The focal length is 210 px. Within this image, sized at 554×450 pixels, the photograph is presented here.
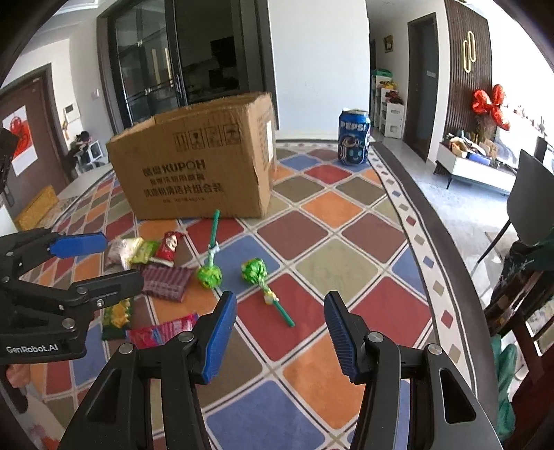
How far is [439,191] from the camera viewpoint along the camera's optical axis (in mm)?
1650

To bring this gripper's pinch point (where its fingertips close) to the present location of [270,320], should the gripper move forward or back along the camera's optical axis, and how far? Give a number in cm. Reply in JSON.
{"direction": "forward", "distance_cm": 5.0}

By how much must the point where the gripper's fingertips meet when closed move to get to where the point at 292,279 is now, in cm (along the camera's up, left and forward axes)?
(-0.4, -1.1, 8.2)

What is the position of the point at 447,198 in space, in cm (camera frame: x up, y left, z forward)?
(38.1, -160.7, 155.6)

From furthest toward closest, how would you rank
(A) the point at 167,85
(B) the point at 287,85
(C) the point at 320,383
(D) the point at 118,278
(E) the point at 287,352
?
(A) the point at 167,85 → (B) the point at 287,85 → (E) the point at 287,352 → (C) the point at 320,383 → (D) the point at 118,278

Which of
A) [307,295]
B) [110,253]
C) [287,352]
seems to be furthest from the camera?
[110,253]

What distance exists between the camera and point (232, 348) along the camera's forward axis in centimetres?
16.1

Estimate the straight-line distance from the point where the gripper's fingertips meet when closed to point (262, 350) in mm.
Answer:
65

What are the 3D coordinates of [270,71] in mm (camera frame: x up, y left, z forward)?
(1039, 61, 1028)

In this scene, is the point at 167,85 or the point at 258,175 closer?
the point at 258,175

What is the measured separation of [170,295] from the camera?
195 mm

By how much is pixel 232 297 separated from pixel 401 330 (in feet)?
0.489

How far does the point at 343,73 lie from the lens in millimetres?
981

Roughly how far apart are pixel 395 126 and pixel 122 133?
3.636 metres

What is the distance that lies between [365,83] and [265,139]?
4.108ft

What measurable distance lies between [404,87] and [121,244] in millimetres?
3773

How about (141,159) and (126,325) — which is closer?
(126,325)

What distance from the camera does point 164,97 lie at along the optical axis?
1.275m

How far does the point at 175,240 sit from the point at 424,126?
3289 millimetres

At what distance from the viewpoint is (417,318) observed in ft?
0.525

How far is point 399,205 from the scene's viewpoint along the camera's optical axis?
288 mm

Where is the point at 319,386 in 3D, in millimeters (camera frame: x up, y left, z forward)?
(-112, -30, 131)

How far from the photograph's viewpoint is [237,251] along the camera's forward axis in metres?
0.246

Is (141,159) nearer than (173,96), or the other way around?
(141,159)

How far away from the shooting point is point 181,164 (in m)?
0.231

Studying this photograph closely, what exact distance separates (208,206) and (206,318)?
0.212 metres

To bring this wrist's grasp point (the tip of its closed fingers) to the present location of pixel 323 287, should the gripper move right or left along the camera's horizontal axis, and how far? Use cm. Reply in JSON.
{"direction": "right", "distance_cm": 4.1}
